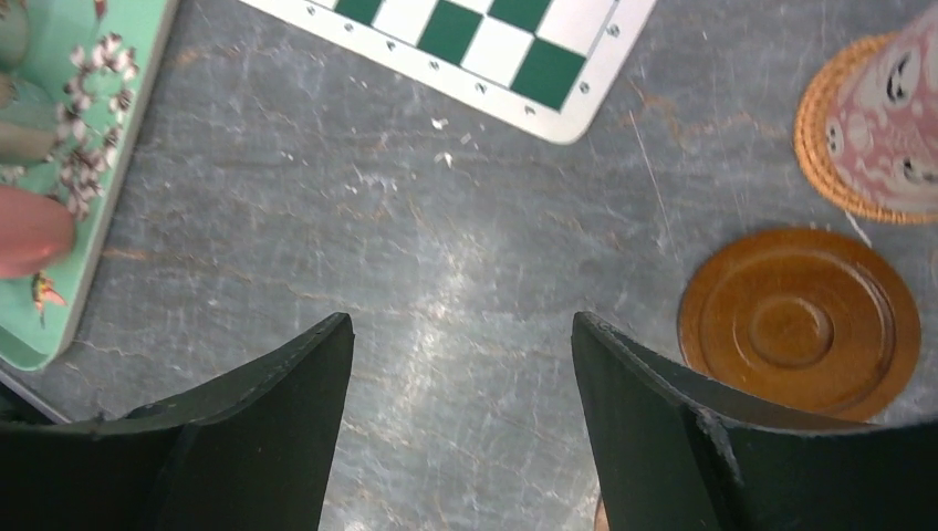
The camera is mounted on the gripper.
(1) Is the wooden coaster near (799,329) within a radius of 34 centimeters around the gripper fingertips?
Solution: Yep.
(2) In the left-right direction, how far is the pink patterned cup from the fingers? No need to be exact.
Solution: Right: 17 centimeters.
(3) gap between jaw tips and the woven coaster near (812,154)? No need to be exact.
Solution: About 22 centimeters.
(4) Along the gripper's forward direction, how far do the fingertips have left to the pink patterned cup? No need to be exact.
Solution: About 9 centimeters.
